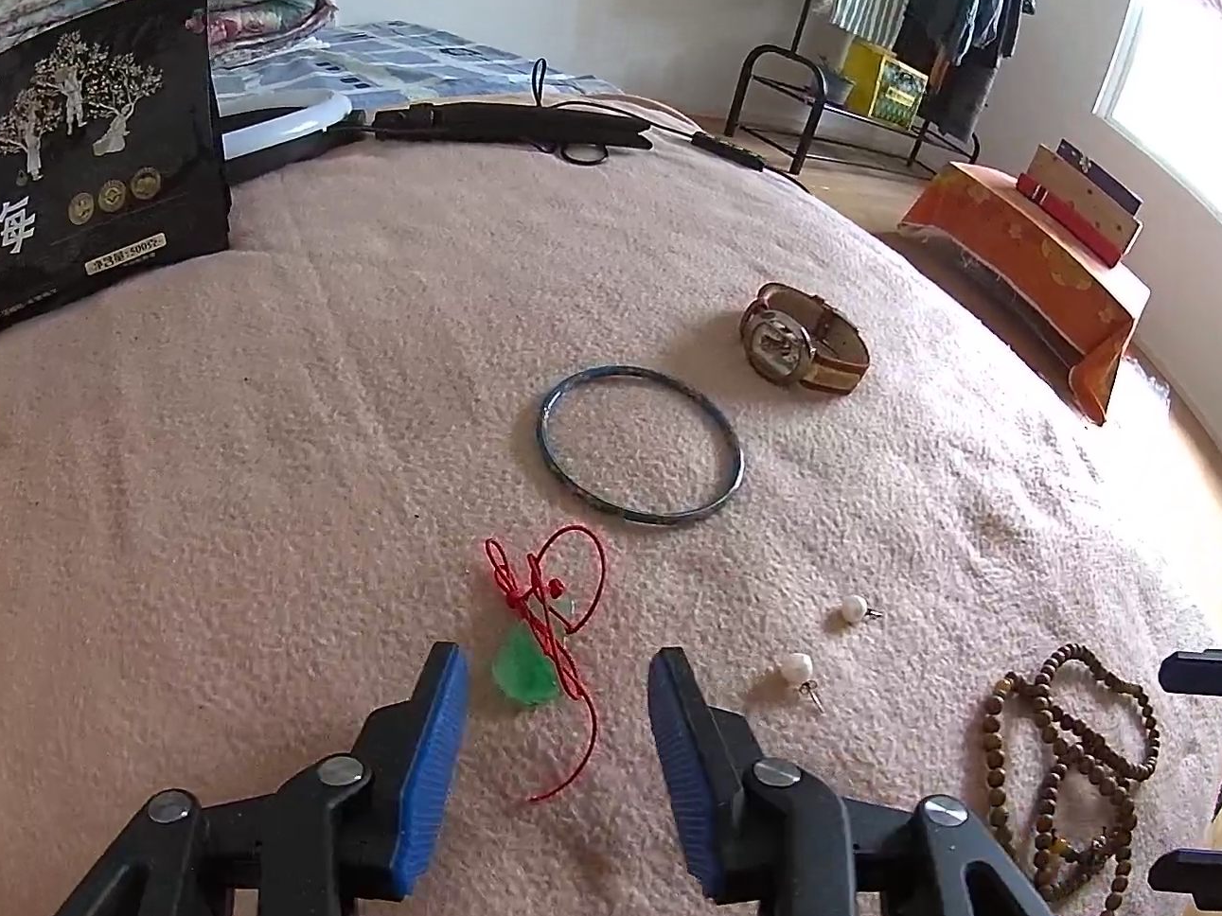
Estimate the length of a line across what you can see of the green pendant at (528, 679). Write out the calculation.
True span ≈ 1.8 cm
Edges: (504, 643), (544, 702)
Apparent span = √((544 − 504)² + (702 − 643)²) = 71 px
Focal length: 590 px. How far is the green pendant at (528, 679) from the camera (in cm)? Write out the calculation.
Depth = focal length × true span ÷ apparent span = 590 × 1.8 ÷ 71 = 15.0 cm
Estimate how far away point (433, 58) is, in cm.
68.1
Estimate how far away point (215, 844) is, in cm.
6.5
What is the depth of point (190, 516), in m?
0.153
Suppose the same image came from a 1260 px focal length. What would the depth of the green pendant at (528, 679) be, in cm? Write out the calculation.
Depth = focal length × true span ÷ apparent span = 1260 × 1.8 ÷ 71 = 31.9 cm
